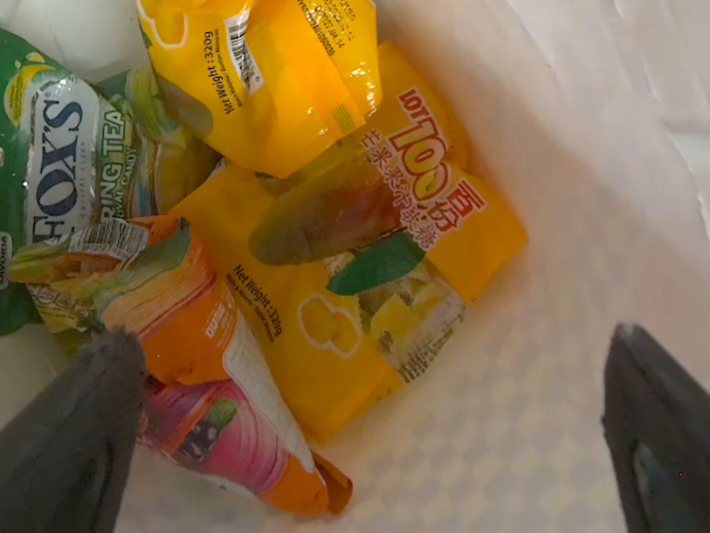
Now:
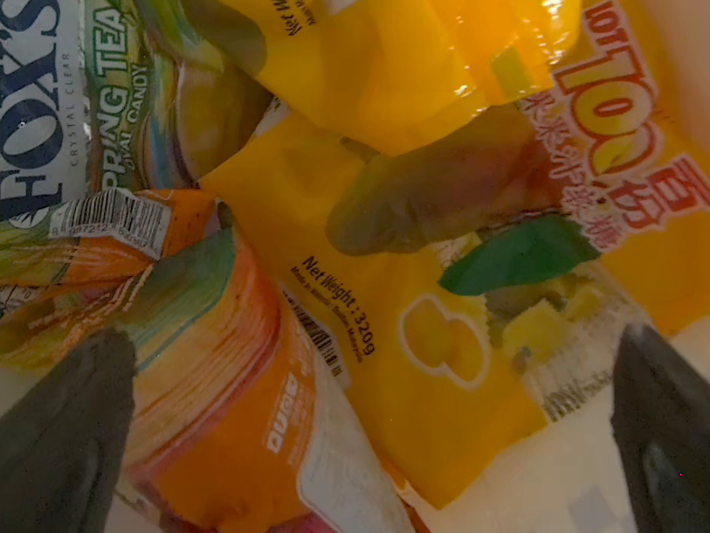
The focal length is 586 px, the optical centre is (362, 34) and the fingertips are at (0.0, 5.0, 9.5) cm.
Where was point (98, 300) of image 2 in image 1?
[103, 270]
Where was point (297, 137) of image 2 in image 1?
[230, 181]
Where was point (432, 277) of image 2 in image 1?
[322, 282]
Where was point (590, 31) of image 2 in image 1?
[405, 108]
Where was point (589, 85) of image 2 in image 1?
[411, 144]
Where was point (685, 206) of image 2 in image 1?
[468, 211]
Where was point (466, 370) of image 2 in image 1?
[345, 345]
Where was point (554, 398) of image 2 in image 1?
[406, 365]
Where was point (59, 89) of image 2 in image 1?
[76, 166]
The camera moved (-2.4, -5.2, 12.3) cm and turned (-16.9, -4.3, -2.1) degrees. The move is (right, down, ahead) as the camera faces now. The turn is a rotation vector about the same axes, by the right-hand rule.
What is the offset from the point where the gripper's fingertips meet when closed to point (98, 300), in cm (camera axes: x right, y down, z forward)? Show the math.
In image 1: (103, 270)
Lens distortion: small
Without the rotation = (103, 270) rotated by (16.9, 4.3, 2.1) degrees = (165, 74)
Disparity in y = 74 - 300 = -226 px
Pixels from centre = 74 - 34 = 40 px
Depth = (focal length × move down - pixels from centre × move ahead) / disparity = (586 × (-5.2) - 40 × 12.3) / (-226) = (-3047.2 - 492) / (-226) = -3539.2 / (-226) = 15.7 cm
Right of the camera ≈ -7.1 cm
Down from the camera ≈ 6.7 cm
Offset = (right, down, depth) - fingertips = (-7.1, 6.7, 15.7) - (0.0, 5.0, 9.5) = (-7.1, 1.7, 6.2) cm
Between the fingers? no
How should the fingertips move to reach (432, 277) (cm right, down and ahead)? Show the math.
In image 1: (322, 282)
Lens distortion: small
Without the rotation = (322, 282) rotated by (16.9, 4.3, 2.1) degrees = (362, 95)
Disparity in y = 95 - 277 = -182 px
Pixels from centre = 95 - 34 = 61 px
Depth = (focal length × move down - pixels from centre × move ahead) / disparity = (586 × (-5.2) - 61 × 12.3) / (-182) = (-3047.2 - 750.3) / (-182) = -3797.5 / (-182) = 20.9 cm
Right of the camera ≈ 2.5 cm
Down from the camera ≈ 8.1 cm
Offset = (right, down, depth) - fingertips = (2.5, 8.1, 20.9) - (0.0, 5.0, 9.5) = (2.5, 3.1, 11.4) cm
Between the fingers? no
